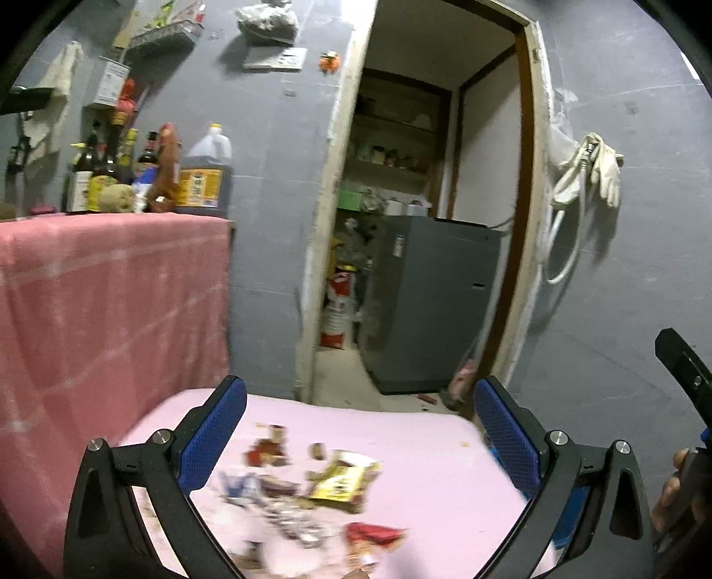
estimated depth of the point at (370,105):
171 cm
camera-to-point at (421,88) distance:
165 cm
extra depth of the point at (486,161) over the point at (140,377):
106 cm
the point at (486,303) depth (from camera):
124 cm
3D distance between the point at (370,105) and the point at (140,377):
218 cm
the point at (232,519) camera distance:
16 cm
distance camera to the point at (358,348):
167 cm
